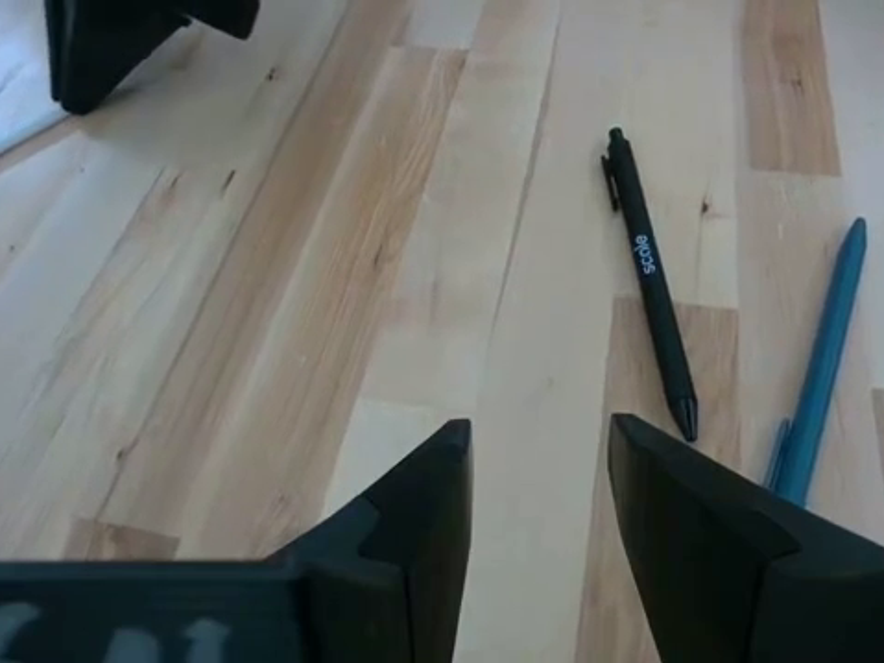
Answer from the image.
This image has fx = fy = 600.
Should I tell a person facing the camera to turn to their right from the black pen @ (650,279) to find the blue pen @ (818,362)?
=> no
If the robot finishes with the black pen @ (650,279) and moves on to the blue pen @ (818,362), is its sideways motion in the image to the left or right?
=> right
